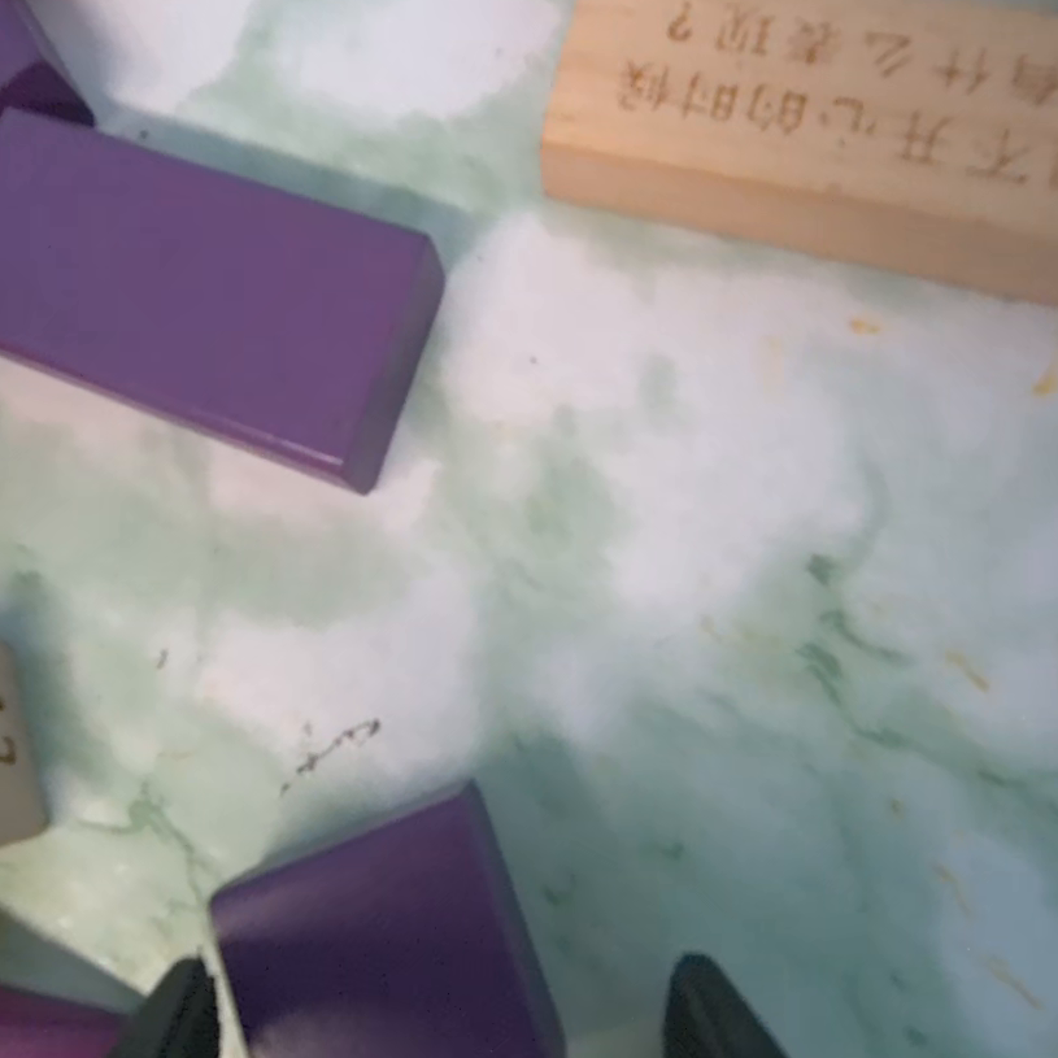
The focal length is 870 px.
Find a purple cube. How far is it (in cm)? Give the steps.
Pixel: (384, 992)
Edges: (244, 1037), (530, 937)
Span in the image = sqrt((530 - 244)**2 + (1037 - 937)**2) = 303 px
Physical span ~ 3.3 cm
Distance = focal length * physical span / span in the image = 870 * 3.3 / 303 = 9.5 cm
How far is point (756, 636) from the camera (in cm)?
10.6
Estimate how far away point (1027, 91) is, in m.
0.10
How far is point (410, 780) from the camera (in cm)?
11.0
